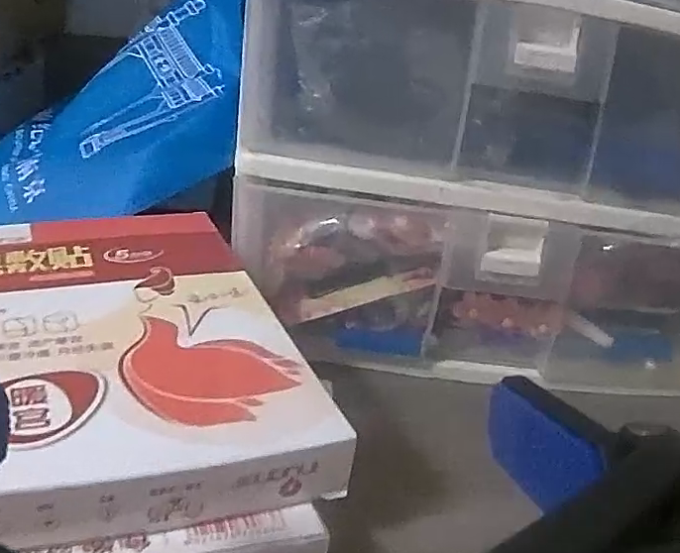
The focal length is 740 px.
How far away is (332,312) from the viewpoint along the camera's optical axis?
32.9 cm

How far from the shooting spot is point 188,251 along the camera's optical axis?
30.6 cm

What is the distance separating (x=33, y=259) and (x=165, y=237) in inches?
2.35

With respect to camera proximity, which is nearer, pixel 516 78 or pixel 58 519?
pixel 58 519

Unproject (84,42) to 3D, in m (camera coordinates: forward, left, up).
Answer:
(0.545, 0.203, 0.187)

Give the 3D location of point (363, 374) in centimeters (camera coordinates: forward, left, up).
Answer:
(33.4, -1.1, -4.4)

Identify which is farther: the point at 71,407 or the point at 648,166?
the point at 648,166

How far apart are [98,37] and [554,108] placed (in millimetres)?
406

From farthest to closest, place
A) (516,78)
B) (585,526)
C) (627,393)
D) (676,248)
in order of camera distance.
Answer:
(627,393) > (676,248) > (516,78) > (585,526)

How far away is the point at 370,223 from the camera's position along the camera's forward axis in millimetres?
310

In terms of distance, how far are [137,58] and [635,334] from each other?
1.091 ft

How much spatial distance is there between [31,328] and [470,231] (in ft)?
0.58

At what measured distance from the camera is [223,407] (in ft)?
0.72

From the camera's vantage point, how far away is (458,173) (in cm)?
30.0

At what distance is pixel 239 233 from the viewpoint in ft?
1.06

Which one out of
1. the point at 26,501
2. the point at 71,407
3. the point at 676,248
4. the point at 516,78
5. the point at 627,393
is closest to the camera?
the point at 26,501

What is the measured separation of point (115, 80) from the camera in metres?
0.43

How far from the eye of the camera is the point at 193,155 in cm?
37.0

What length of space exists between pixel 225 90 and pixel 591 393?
0.25m

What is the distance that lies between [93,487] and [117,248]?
13.6 centimetres

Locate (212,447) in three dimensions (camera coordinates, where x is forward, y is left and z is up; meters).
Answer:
(0.205, 0.035, -0.049)

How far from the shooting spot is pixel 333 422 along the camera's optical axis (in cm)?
22.3

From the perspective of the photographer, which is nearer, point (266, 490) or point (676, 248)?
point (266, 490)
